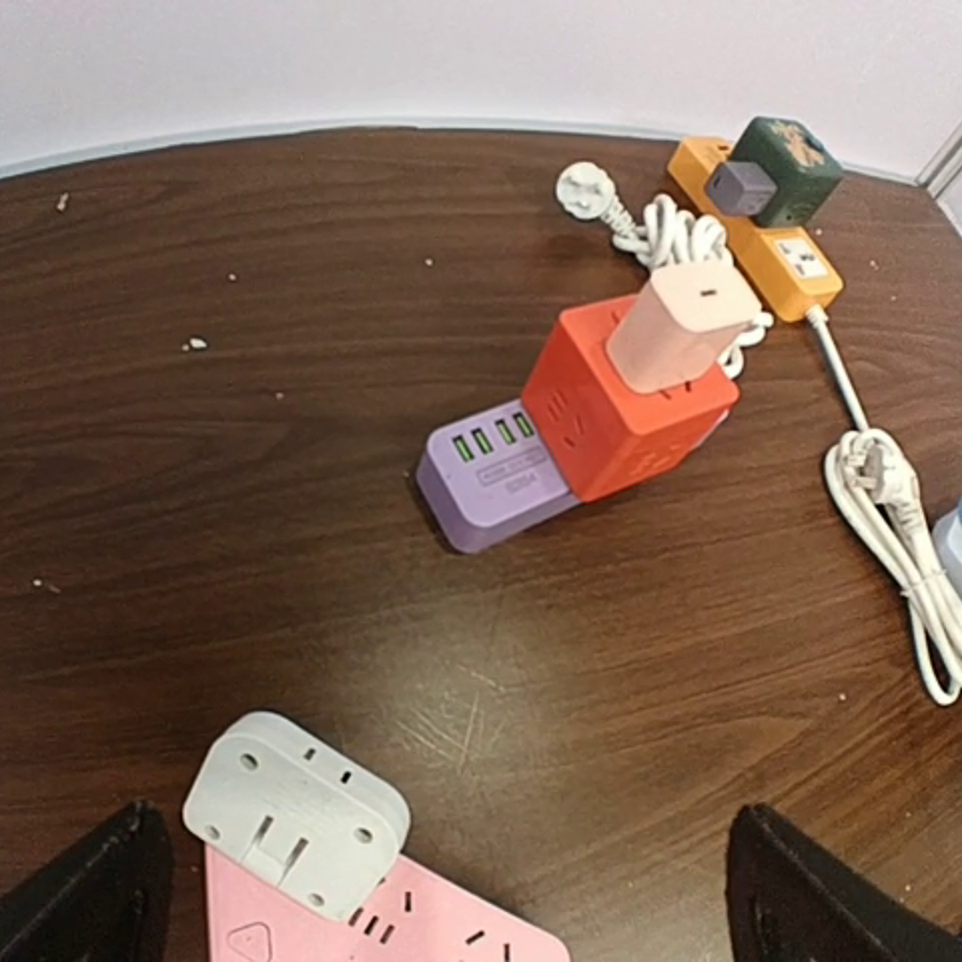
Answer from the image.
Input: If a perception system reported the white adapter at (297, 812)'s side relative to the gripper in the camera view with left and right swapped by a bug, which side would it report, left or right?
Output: Right
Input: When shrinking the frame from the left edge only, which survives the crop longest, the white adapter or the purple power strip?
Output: The purple power strip
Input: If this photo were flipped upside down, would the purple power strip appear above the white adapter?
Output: No
